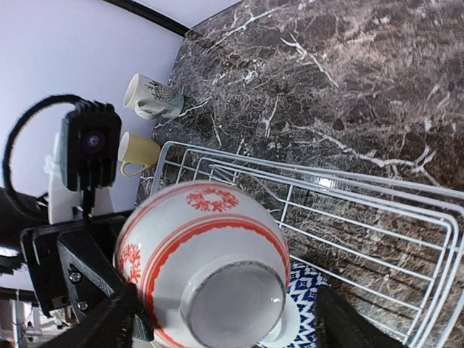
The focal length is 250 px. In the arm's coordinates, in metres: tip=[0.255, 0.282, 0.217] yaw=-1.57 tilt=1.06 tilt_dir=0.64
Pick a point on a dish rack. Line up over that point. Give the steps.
Dish rack: at (382, 237)
Going straight down, the gripper lands at: (256, 295)
Error right in the image ≈ 0.019 m
Error up in the image ≈ 0.027 m
Image right, in the arm's axes = (cos(yaw), sin(yaw)) = (cos(-1.57), sin(-1.57)) = (0.001, -1.000)
Image up, in the arm's axes = (-sin(yaw), cos(yaw)) = (1.000, 0.001)
Move = error right × image right + error up × image up = 0.019 × (0.001, -1.000) + 0.027 × (1.000, 0.001) = (0.027, -0.019) m
Target = tip + move = (0.255, 0.282) + (0.027, -0.019) = (0.282, 0.263) m
Length of the move = √(0.027² + (-0.019)²) = 0.033 m
Lined up before moving (within 0.02 m)? 0.033 ≥ 0.02, so no
